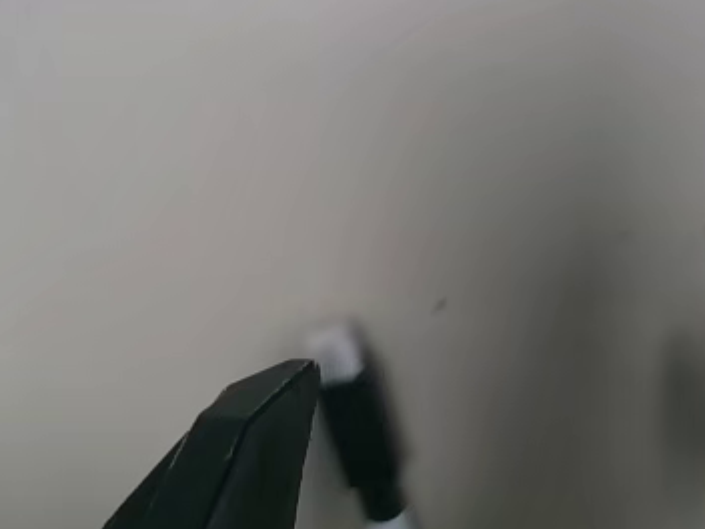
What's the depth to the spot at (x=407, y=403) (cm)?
15.5 cm.
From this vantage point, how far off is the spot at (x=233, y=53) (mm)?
It's about 135 mm away.
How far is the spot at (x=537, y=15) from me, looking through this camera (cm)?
13.4 cm or so.
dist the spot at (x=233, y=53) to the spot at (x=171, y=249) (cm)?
Best guess: 3.6 cm.
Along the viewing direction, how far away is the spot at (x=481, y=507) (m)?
Approximately 0.163 m.
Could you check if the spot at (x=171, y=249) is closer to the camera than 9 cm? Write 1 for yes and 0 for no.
0
